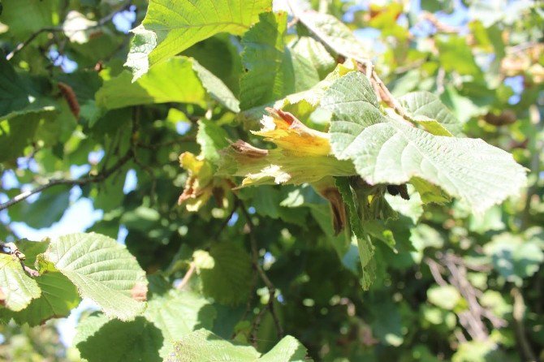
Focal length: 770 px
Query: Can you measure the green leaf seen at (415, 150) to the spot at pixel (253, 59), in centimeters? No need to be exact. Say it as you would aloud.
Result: sixteen centimetres
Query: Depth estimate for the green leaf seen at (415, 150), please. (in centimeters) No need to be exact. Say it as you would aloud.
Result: thirty-six centimetres
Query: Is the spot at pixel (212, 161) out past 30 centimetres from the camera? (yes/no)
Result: yes
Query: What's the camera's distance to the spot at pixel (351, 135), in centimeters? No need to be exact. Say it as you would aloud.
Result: thirty-six centimetres
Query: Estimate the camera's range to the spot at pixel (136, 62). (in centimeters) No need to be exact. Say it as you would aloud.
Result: forty-four centimetres
